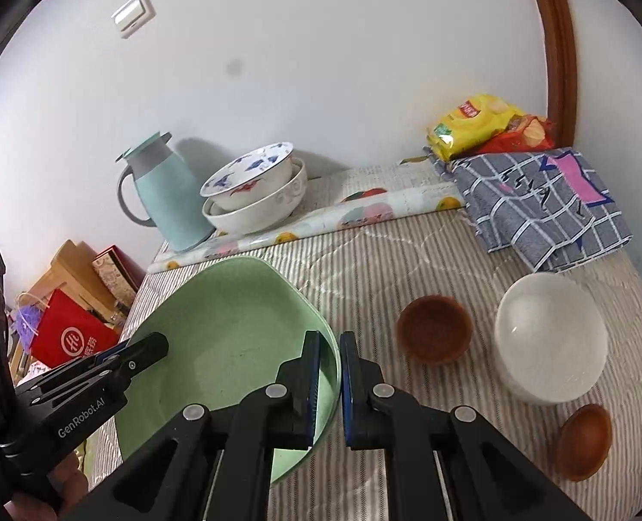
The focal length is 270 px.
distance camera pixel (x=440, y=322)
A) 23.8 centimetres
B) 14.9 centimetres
A
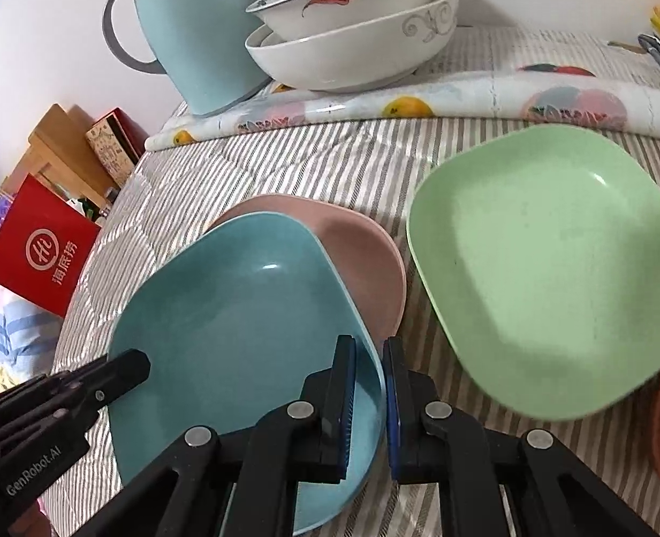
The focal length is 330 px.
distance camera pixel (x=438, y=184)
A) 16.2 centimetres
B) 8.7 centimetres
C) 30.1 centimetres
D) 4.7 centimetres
A
